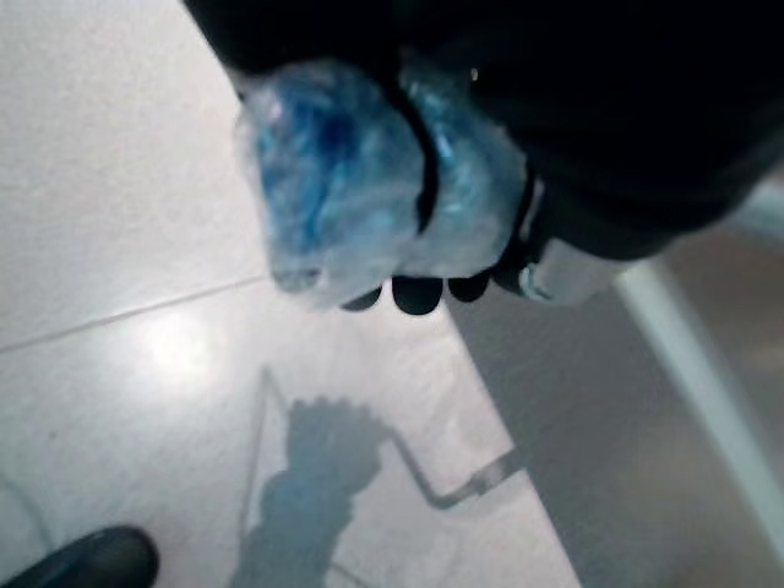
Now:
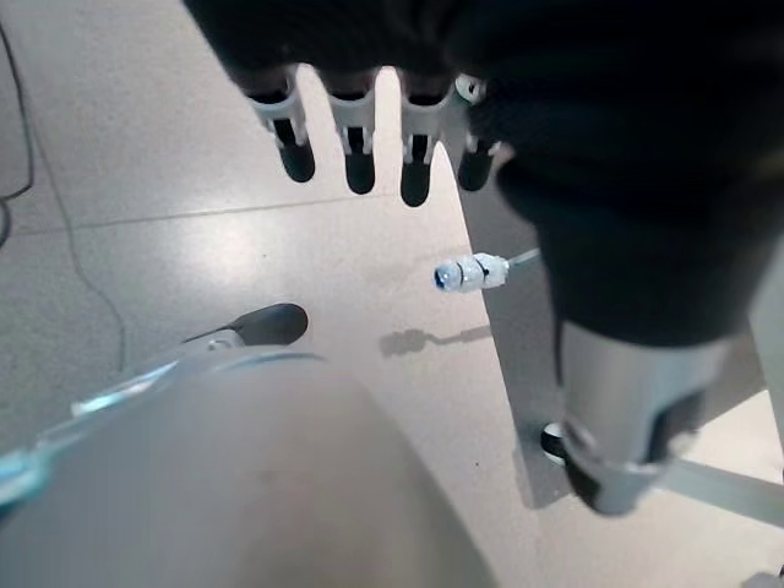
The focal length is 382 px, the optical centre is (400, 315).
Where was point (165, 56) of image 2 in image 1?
out of view
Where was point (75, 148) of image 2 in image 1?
out of view
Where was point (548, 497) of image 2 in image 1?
out of view
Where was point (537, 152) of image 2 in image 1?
on the gripper
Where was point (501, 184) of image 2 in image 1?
on the gripper
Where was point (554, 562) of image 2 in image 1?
out of view
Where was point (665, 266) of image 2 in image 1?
on the gripper
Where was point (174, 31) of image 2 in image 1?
out of view
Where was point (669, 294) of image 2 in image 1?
on the gripper
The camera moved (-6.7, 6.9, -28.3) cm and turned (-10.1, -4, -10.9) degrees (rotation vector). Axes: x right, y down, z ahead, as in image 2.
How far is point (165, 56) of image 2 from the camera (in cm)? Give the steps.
Match in image 1: out of view, so can't triangulate
Depth ≈ 58.8 cm
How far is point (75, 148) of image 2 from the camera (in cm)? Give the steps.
Match in image 1: out of view, so can't triangulate
Depth ≈ 54.7 cm
